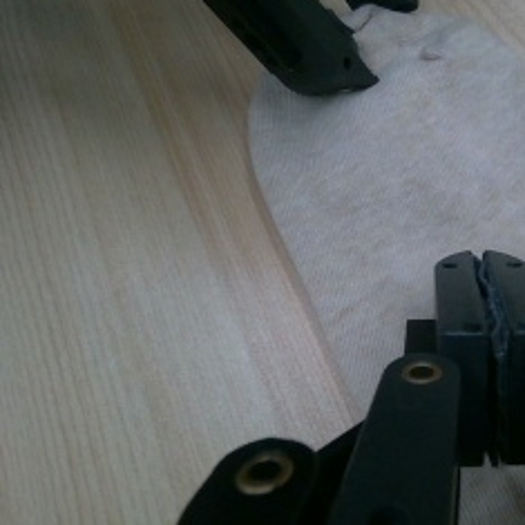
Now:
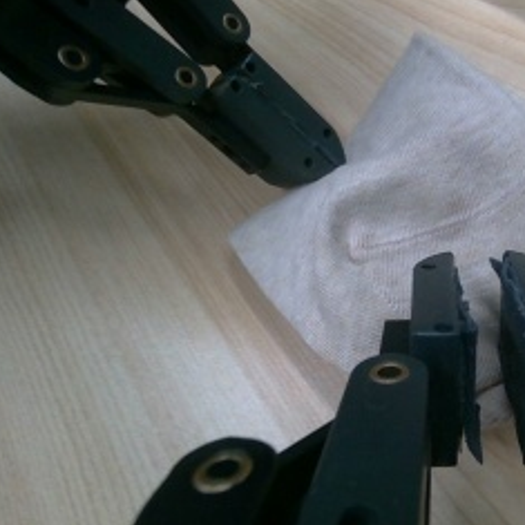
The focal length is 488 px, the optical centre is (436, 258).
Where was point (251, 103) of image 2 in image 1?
moved
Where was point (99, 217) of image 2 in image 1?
[129, 187]
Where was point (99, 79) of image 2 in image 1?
moved
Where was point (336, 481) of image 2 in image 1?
on the gripper
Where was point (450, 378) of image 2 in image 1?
on the gripper
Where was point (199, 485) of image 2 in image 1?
on the gripper
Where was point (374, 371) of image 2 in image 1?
on the gripper
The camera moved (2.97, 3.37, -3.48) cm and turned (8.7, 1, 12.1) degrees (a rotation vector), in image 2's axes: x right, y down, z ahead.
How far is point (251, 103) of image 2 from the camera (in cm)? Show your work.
In image 1: it moved, so can't triangulate
Estimated depth ≈ 13.0 cm
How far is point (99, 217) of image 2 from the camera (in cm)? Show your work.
In image 1: (129, 187)
Lens distortion: small
Without the rotation = (129, 187) rotated by (-8.7, -1, -12.1) degrees = (117, 328)
Disparity in y = 328 - 217 = 111 px
Pixels from centre = 328 - 258 = 70 px
Depth = (focal length * move down - pixels from centre * move ahead) / disparity = (488 * 3.37 - 70 * (-3.48)) / 111 = (1644.56 - (-243.6)) / 111 = 1888.16 / 111 = 17.0 cm
